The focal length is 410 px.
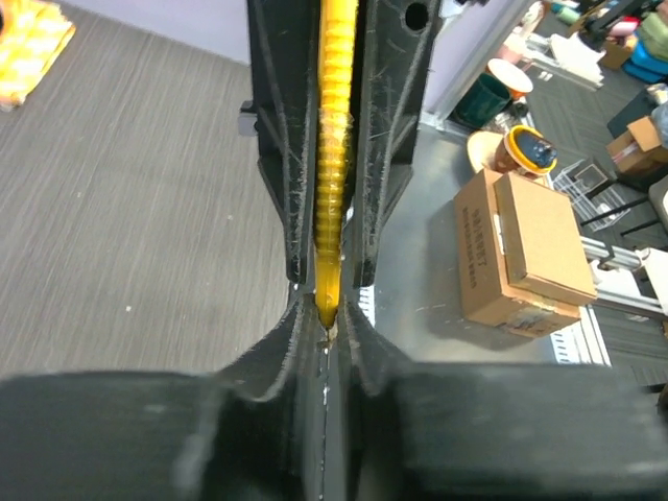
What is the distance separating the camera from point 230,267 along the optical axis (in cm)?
55.7

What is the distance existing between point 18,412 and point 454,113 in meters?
1.000

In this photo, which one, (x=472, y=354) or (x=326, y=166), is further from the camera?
(x=472, y=354)

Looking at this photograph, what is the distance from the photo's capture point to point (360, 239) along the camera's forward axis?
0.394 feet

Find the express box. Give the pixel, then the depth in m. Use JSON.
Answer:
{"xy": [522, 251], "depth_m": 0.589}

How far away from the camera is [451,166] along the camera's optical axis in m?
0.849

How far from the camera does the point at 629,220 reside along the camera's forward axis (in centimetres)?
260.0

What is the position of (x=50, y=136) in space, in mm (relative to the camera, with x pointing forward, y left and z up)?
(560, 393, 161)

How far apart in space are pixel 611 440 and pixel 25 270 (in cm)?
57.3

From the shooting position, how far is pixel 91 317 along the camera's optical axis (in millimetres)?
464

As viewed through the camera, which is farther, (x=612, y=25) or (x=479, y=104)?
(x=612, y=25)

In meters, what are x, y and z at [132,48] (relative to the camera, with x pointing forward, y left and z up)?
(0.695, 0.348, 0.350)

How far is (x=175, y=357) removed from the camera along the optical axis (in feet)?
1.560

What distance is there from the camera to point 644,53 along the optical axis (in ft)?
12.421

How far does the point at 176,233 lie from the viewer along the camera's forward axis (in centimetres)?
55.5

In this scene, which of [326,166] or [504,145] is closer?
[326,166]

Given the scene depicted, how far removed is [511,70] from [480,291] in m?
0.613

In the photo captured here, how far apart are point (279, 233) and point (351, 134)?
19.65 inches
